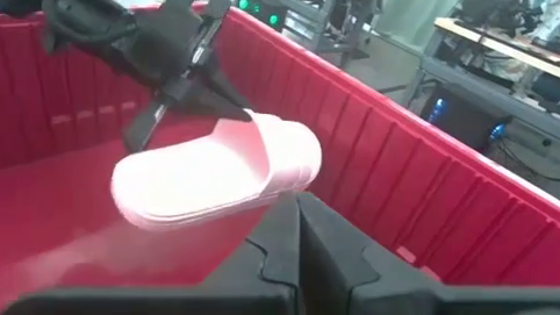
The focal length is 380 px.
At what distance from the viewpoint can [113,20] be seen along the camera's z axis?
0.341 m

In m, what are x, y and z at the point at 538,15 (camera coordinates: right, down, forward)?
(2.185, -1.202, 3.282)

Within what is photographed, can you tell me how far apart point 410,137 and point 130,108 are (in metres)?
0.406

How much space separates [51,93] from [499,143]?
291.7cm

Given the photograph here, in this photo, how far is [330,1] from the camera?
3.244 m

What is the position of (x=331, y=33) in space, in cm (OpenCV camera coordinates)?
(48.2, -117.4, 357.8)

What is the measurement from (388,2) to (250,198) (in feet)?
18.518

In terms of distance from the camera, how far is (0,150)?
464mm

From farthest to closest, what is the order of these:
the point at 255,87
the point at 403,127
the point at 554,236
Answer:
the point at 255,87
the point at 403,127
the point at 554,236

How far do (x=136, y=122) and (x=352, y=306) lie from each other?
31.5 cm

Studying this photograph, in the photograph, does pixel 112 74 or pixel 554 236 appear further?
pixel 112 74

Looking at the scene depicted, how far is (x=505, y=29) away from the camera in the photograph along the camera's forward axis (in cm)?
296.8

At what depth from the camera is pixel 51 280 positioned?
385 millimetres

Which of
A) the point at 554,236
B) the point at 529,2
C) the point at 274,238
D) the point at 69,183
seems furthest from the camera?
the point at 529,2

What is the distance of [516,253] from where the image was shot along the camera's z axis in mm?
360

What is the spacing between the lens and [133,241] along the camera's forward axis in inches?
17.74

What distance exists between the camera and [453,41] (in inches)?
117.11

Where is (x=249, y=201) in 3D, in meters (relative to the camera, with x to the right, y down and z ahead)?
(-0.031, 0.043, 0.370)

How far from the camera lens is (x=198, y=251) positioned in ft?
1.525

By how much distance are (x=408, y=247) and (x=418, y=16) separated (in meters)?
5.363

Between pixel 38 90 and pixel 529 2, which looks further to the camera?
pixel 529 2

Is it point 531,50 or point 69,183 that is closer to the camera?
point 69,183

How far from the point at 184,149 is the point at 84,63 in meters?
0.222
